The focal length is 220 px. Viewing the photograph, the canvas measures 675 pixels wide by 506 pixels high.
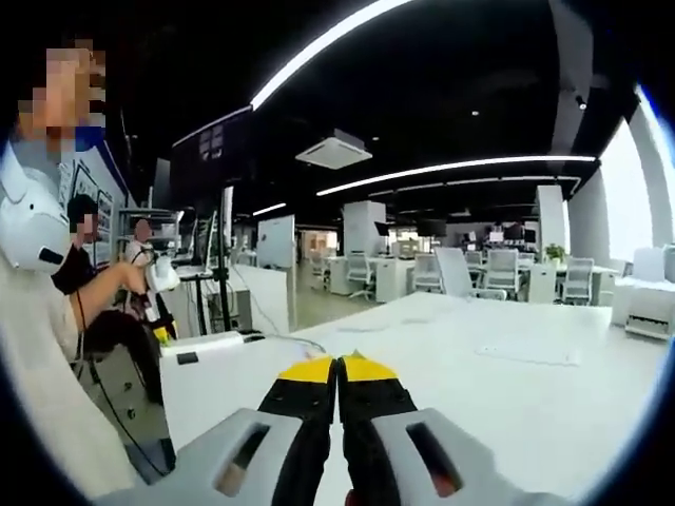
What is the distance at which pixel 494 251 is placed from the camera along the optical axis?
2418 millimetres

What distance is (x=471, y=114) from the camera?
6.032 ft

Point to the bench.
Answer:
(506, 390)

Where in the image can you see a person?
[47,348]

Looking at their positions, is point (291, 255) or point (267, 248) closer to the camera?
point (291, 255)

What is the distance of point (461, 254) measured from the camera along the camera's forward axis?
153.1cm

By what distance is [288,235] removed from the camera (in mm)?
2471

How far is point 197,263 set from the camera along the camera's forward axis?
3.988 ft

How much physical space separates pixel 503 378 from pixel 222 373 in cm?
54.2

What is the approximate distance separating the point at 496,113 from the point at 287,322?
11.772 ft

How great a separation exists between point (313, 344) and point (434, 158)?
4.129 metres

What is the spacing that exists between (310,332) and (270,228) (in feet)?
7.906

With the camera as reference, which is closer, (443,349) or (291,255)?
(443,349)

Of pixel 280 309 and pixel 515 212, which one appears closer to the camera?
pixel 280 309

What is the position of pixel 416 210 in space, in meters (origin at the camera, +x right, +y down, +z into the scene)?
(1.861, -1.072, 4.917)

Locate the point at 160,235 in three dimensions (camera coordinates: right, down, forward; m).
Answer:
(-3.512, -0.407, 3.414)

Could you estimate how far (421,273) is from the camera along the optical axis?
3.474m

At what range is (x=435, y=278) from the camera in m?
3.290

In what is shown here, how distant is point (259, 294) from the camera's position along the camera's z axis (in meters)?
1.963
